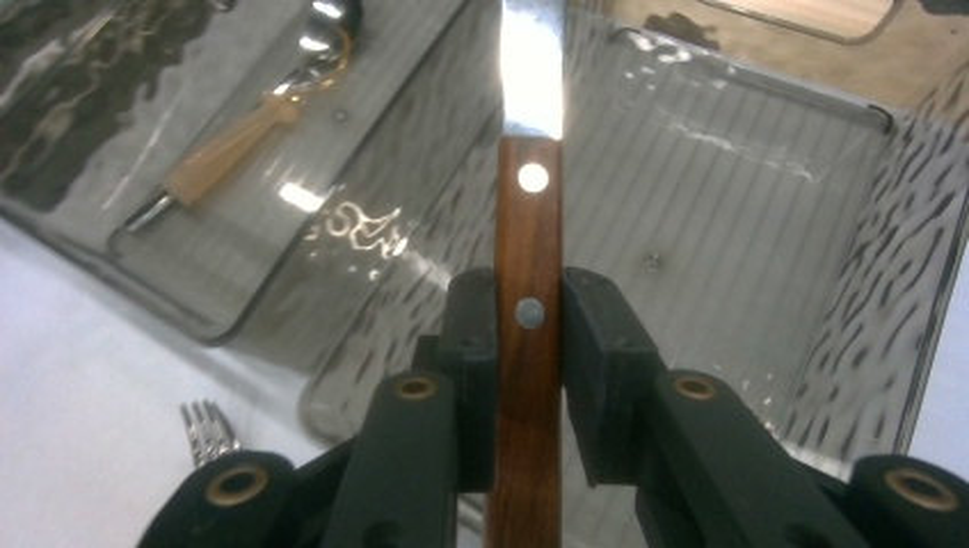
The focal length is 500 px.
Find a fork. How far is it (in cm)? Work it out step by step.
Pixel: (213, 441)
Opposite edges: (188, 436), (226, 421)
Size in the image = sqrt((226 - 188)^2 + (436 - 421)^2) = 41 px
True size: about 1.9 cm
Depth = focal length * true size / size in the image = 500 * 1.9 / 41 = 23.2 cm
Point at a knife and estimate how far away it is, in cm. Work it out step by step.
Pixel: (522, 524)
Opposite edges: (496, 273), (560, 274)
Size in the image = sqrt((560 - 496)^2 + (274 - 273)^2) = 64 px
True size: about 1.1 cm
Depth = focal length * true size / size in the image = 500 * 1.1 / 64 = 8.6 cm
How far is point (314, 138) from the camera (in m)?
0.278
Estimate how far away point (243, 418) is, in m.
0.229
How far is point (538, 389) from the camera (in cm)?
8.6
